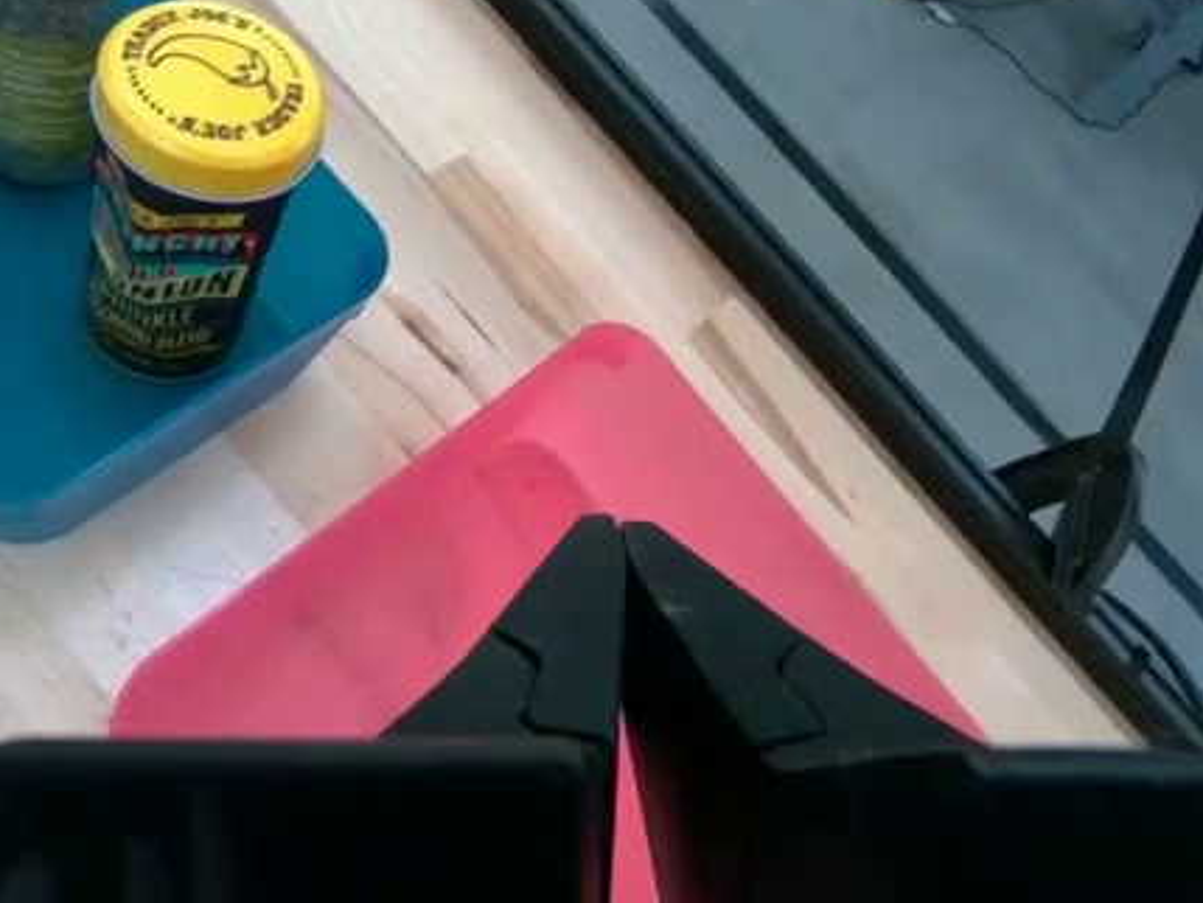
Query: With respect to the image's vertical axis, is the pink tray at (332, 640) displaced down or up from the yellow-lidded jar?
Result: Down
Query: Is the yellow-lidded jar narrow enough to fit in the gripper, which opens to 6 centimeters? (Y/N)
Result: Y
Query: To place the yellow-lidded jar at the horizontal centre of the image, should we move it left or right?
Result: Right
